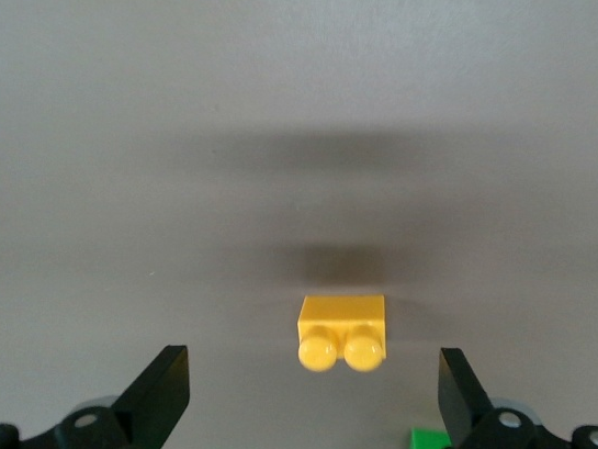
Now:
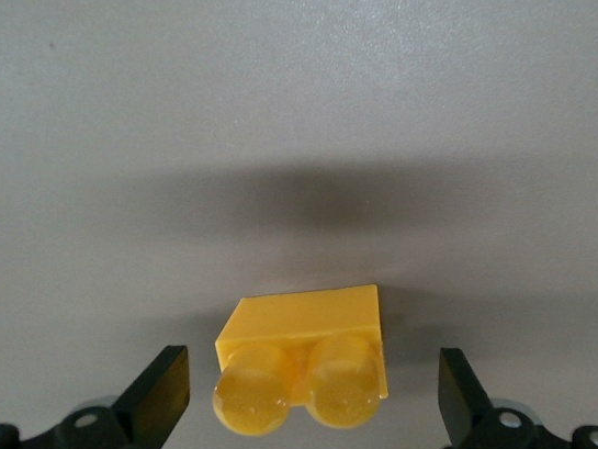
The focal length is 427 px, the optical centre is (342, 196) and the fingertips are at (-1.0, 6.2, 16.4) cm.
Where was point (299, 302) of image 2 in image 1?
[338, 302]
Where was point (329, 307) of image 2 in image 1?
[356, 307]
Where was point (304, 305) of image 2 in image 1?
[341, 304]
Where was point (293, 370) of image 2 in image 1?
[336, 340]
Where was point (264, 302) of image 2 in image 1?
[319, 300]
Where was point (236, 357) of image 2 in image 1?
[308, 331]
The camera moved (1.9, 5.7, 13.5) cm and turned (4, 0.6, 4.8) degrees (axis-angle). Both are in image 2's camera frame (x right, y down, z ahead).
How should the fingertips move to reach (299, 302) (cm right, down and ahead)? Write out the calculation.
In image 1: (338, 302)
Lens distortion: small
Corrected for the turn = (338, 302) rotated by (-4, -0.6, -4.8) degrees = (344, 334)
Parallax in x = 344 - 299 = 45 px
Pixels from centre = 344 - 342 = 2 px
Depth = (focal length * move right - pixels from centre * move ahead) / parallax = (427 * 1.9 - 2 * 13.5) / 45 = (811.3 - 27) / 45 = 784.3 / 45 = 17.4 cm
Right of the camera = (x - centre x) * depth / focal length = (299 - 342) * 17.4 / 427 = -1.8 cm
Down from the camera = (y - centre y) * depth / focal length = (302 - 196) * 17.4 / 427 = 4.3 cm
Offset = (right, down, depth) - fingertips = (-1.8, 4.3, 17.4) - (-1.0, 6.2, 16.4) = (-0.8, -1.9, 1.0) cm
Between the fingers? no
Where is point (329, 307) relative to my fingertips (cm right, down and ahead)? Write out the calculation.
In image 1: (356, 307)
Lens distortion: small
Corrected for the turn = (356, 307) rotated by (-4, -0.6, -4.8) degrees = (362, 338)
Parallax in x = 362 - 329 = 33 px
Pixels from centre = 362 - 342 = 20 px
Depth = (focal length * move right - pixels from centre * move ahead) / parallax = (427 * 1.9 - 20 * 13.5) / 33 = (811.3 - 270) / 33 = 541.3 / 33 = 16.4 cm
Right of the camera = (x - centre x) * depth / focal length = (329 - 342) * 16.4 / 427 = -0.5 cm
Down from the camera = (y - centre y) * depth / focal length = (307 - 196) * 16.4 / 427 = 4.3 cm
Offset = (right, down, depth) - fingertips = (-0.5, 4.3, 16.4) - (-1.0, 6.2, 16.4) = (0.5, -1.9, 0.0) cm
Between the fingers? no
